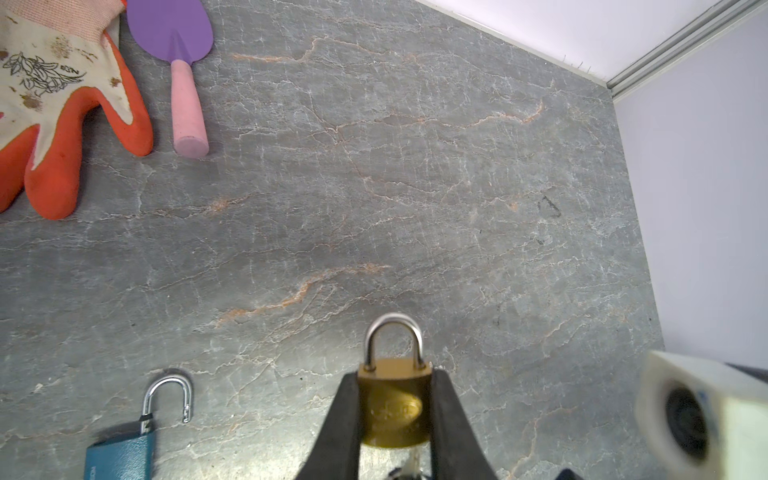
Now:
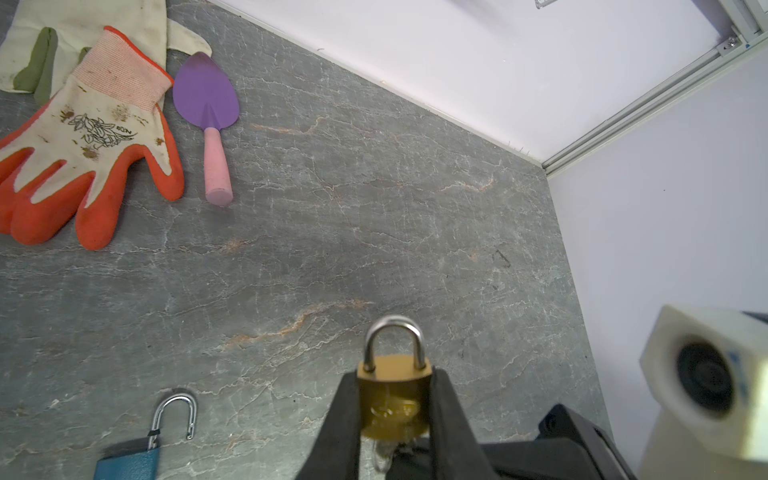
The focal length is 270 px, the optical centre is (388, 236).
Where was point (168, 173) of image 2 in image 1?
[129, 121]
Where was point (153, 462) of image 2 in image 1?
[147, 447]
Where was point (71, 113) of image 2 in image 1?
[4, 53]
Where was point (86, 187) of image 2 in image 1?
[31, 144]
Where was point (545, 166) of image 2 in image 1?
[611, 85]
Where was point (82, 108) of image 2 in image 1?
[16, 45]
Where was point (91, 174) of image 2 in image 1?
[35, 128]
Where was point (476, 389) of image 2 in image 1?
[513, 360]
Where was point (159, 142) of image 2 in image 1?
[114, 82]
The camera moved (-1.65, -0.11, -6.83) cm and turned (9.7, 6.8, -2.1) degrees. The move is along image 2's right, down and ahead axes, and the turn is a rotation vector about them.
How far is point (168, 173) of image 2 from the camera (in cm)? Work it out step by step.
Same point in image 1: (129, 121)
Lens distortion: small, but non-square pixels can throw off triangulation
Depth by eye ~ 29.2 cm
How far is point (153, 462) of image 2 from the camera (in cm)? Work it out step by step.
Same point in image 1: (147, 447)
Lens distortion: small, but non-square pixels can throw off triangulation
Depth by eye ~ 22.1 cm
